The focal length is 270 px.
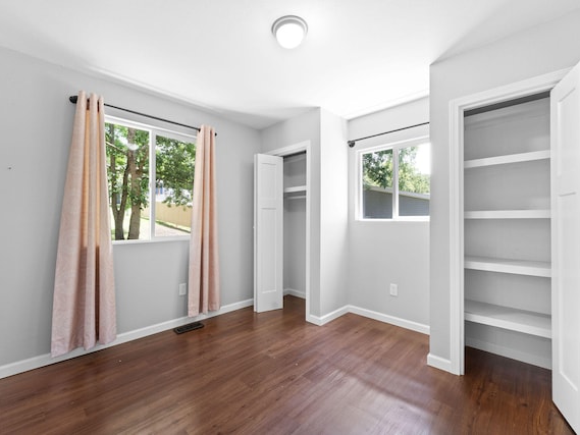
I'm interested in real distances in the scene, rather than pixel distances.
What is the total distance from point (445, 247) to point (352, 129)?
1.90m

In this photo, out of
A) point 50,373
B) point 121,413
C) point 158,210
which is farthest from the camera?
point 158,210

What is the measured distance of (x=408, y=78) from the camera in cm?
250

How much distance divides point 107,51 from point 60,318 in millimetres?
2137

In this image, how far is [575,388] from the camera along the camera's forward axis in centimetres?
155

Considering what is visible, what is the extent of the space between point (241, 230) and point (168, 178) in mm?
1134

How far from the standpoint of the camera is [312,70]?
2349 mm

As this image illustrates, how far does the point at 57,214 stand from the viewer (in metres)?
2.15

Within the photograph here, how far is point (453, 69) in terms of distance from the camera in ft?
7.11

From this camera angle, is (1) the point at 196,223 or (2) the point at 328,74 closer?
(2) the point at 328,74

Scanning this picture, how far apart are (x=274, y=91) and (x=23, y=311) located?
2.88 metres

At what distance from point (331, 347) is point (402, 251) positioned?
1.30m

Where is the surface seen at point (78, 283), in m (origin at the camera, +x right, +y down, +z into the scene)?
(-1.81, 0.57, 2.20)

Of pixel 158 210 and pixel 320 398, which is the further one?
pixel 158 210

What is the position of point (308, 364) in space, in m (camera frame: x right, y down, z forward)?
(0.15, 1.22, 2.24)

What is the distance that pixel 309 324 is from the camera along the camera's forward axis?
3065 mm

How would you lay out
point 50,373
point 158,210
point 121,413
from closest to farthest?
point 121,413 < point 50,373 < point 158,210

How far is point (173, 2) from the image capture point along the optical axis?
5.14 feet

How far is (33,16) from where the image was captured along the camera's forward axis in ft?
5.38

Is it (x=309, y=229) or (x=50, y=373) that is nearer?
(x=50, y=373)

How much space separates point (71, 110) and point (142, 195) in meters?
0.92

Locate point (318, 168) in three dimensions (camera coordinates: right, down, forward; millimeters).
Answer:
(318, -559, 3086)

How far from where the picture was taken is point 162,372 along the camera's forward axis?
2.06 meters
